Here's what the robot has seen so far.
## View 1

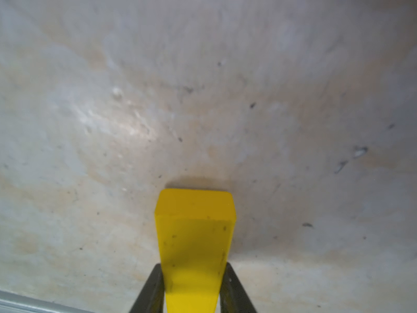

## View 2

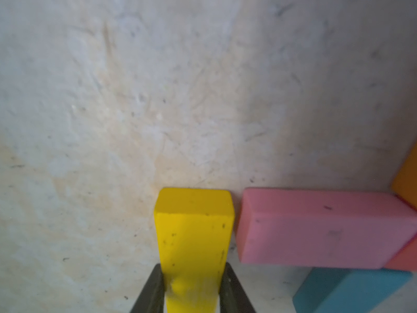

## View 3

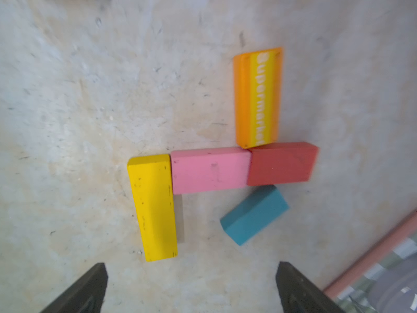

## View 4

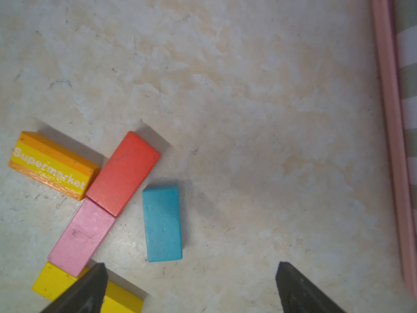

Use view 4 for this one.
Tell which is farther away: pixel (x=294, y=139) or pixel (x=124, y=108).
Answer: That would be pixel (x=294, y=139).
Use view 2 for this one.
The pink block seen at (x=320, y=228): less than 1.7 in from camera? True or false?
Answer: false
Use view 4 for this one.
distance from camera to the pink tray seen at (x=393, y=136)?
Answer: 6.7 in, roughly.
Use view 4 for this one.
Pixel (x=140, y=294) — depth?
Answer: I'd estimate 6.2 in.
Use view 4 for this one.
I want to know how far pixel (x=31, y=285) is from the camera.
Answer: Somewhere near 5.6 in.
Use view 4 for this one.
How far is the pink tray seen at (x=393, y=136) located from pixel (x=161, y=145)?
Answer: It's about 8.0 in.
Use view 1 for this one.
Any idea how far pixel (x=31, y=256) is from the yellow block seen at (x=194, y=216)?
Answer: Somewhere around 4.8 in.
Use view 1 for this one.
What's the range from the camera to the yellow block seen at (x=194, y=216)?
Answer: 2.4 in or so.
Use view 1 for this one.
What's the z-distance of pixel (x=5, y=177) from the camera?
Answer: I'd say 2.7 in.
